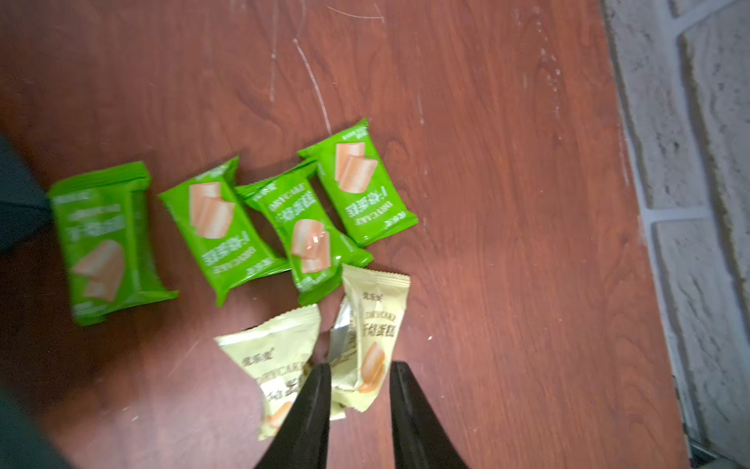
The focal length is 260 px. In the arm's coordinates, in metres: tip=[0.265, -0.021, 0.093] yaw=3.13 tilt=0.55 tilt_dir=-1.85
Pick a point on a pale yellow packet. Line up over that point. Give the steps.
Pale yellow packet: pixel (376, 290)
Where the gripper would land: (347, 323)
Offset right in the picture: about 0.017 m
Offset up in the picture: about 0.020 m
Picture right, in the arm's axes = (cos(yaw), sin(yaw)) = (cos(3.13), sin(3.13)) = (-1.000, 0.012)
Picture up, in the arm's axes = (-sin(yaw), cos(yaw)) = (-0.012, -1.000)
Move = offset right * picture right + offset up * picture up = 0.017 * (-1.000, 0.012) + 0.020 * (-0.012, -1.000) = (-0.017, -0.020) m
New position = tip + move = (0.265, -0.021) + (-0.017, -0.020) = (0.248, -0.041) m
Length of the move = sqrt((-0.017)^2 + (-0.020)^2) = 0.026 m
Lined up already (within 0.02 m)? 0.026 >= 0.02, so no
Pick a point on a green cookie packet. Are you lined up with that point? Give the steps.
Green cookie packet: pixel (100, 199)
Where the gripper would land: (347, 323)
Offset right in the picture: about -0.140 m
Offset up in the picture: about 0.069 m
Picture right, in the arm's axes = (cos(yaw), sin(yaw)) = (cos(3.13), sin(3.13)) = (-1.000, 0.012)
Picture up, in the arm's axes = (-sin(yaw), cos(yaw)) = (-0.012, -1.000)
Move = offset right * picture right + offset up * picture up = -0.140 * (-1.000, 0.012) + 0.069 * (-0.012, -1.000) = (0.139, -0.071) m
New position = tip + move = (0.265, -0.021) + (0.139, -0.071) = (0.404, -0.092) m
Length of the move = sqrt(0.139^2 + (-0.071)^2) = 0.156 m
Lined up (within 0.02 m)? 0.156 >= 0.02, so no
